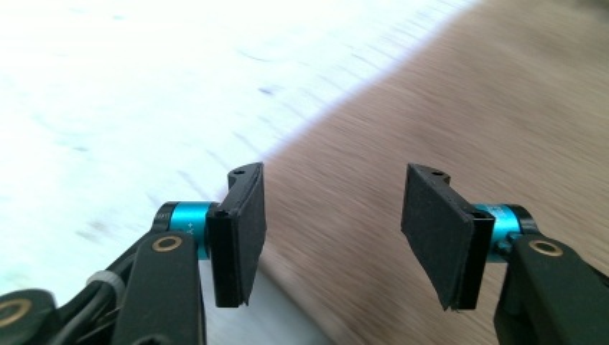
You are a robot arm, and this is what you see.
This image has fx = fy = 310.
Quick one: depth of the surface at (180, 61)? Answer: 8.9 in
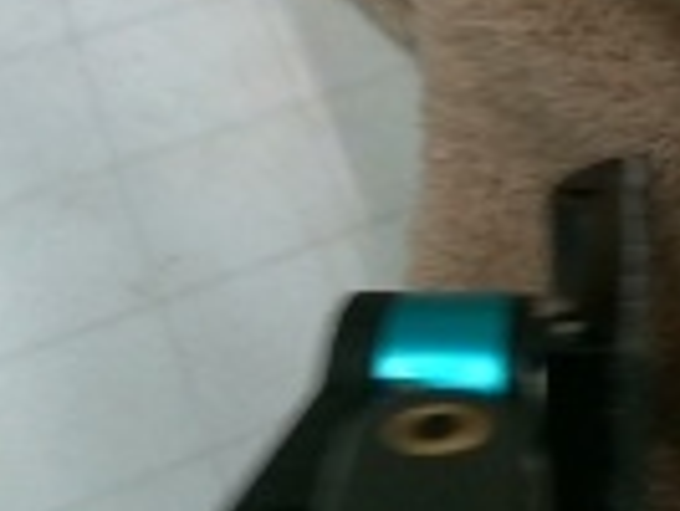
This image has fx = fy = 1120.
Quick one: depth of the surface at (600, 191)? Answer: 3.7 in
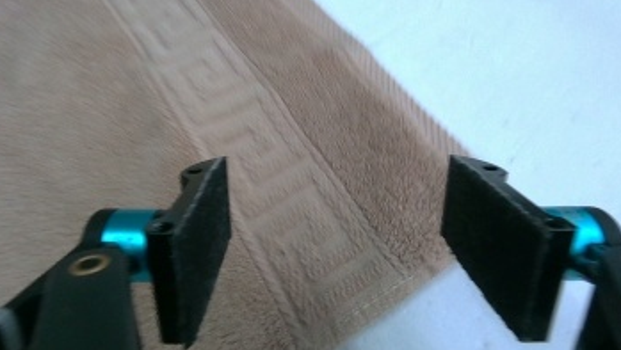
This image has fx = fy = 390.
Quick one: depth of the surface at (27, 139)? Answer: 6.7 in
